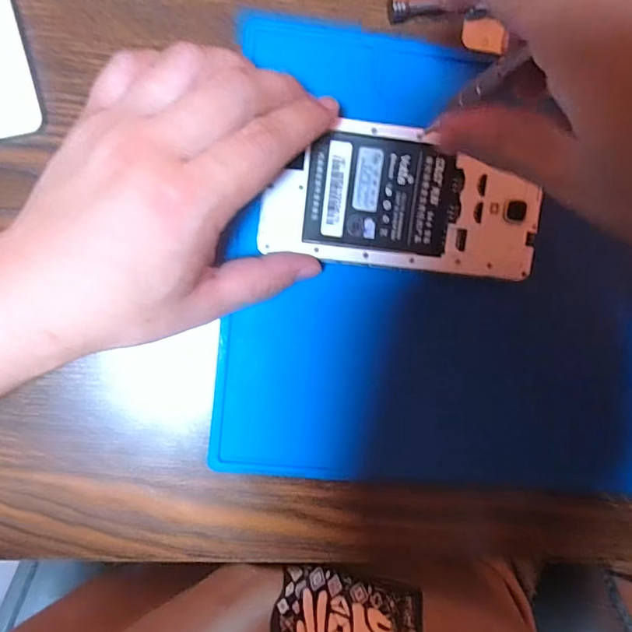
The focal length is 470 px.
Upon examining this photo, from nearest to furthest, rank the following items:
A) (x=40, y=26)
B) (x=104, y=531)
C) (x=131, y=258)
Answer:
(x=131, y=258)
(x=40, y=26)
(x=104, y=531)

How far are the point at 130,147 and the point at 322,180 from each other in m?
0.09

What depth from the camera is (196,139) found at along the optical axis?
182mm

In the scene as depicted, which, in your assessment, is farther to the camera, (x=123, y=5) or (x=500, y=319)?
(x=500, y=319)

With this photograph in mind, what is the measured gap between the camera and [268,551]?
0.26m

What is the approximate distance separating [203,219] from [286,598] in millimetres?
213

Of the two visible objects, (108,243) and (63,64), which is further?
(63,64)

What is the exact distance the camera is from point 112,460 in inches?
9.88

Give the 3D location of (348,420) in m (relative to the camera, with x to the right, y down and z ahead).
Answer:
(0.018, 0.058, 0.262)

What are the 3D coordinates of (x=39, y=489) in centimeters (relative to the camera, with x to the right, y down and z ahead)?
(-14.6, 9.2, 25.0)

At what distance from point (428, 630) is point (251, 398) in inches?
6.85

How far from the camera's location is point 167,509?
25.6 cm

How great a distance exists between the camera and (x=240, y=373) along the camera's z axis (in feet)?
0.83

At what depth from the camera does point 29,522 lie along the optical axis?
250 millimetres

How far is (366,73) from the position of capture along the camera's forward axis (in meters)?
0.24

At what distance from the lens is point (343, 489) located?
26.4cm

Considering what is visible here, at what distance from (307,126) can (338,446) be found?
165 mm

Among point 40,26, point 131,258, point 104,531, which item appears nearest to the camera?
point 131,258

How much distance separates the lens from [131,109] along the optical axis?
186 mm

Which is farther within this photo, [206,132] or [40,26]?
[40,26]

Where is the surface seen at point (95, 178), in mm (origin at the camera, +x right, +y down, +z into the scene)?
(-84, -52, 181)

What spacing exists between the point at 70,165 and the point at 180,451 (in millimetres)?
150

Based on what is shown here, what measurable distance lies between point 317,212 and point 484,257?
89 mm
